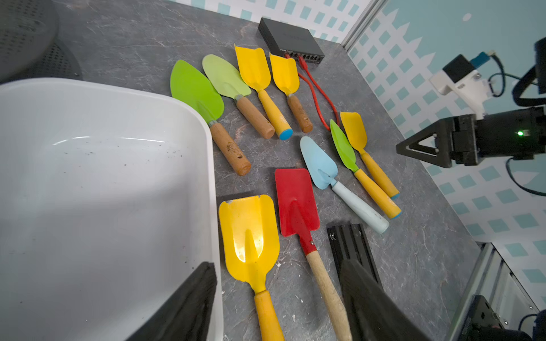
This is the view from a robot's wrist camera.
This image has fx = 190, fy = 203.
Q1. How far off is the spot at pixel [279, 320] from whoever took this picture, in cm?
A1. Close to 21.2 cm.

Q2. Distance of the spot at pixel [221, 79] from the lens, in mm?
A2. About 329 mm.

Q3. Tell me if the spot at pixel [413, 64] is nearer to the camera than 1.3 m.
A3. Yes

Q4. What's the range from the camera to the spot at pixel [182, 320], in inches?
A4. Its depth is about 2.6 in.

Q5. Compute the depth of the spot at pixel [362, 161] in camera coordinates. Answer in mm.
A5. 426 mm, roughly.

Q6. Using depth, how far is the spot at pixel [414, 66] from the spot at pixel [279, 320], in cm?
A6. 73.3 cm

